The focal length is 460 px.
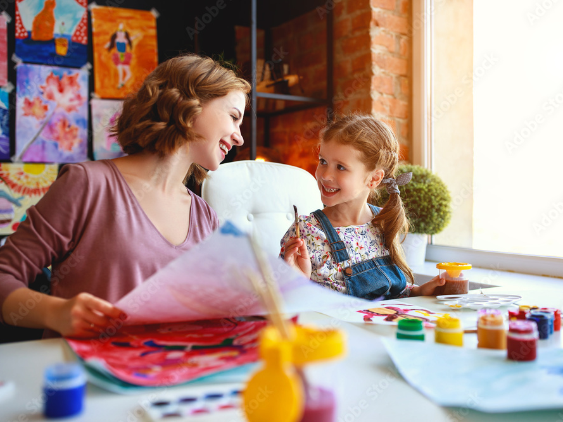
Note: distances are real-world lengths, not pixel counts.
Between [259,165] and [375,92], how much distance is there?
93cm

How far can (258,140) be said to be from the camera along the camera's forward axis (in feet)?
9.44

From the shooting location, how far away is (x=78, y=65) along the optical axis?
2342 mm

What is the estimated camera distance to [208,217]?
1182 mm

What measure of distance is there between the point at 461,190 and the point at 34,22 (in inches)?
88.9

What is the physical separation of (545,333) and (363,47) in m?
1.95

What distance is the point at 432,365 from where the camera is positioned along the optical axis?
1.76ft

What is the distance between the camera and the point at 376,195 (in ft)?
6.43

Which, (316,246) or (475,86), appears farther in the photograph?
(475,86)

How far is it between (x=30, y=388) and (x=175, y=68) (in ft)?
2.72

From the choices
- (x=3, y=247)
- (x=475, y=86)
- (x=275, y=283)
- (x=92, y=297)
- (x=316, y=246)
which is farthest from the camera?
(x=475, y=86)

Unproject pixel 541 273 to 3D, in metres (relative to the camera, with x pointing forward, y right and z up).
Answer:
(1.82, 1.05, -0.25)

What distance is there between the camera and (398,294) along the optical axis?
1.40m

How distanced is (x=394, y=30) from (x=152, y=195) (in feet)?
6.05

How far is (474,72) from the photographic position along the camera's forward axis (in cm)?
220

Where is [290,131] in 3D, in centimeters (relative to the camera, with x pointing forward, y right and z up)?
(272, 6, 48)

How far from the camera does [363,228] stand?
1.51 meters

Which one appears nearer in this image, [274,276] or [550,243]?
[274,276]

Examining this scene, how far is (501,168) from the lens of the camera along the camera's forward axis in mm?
2045

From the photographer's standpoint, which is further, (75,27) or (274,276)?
(75,27)

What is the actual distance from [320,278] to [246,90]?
588 mm

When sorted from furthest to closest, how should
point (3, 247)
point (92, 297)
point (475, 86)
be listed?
point (475, 86) → point (3, 247) → point (92, 297)

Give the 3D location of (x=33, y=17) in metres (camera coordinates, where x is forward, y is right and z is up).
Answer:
(2.24, -1.21, 0.95)
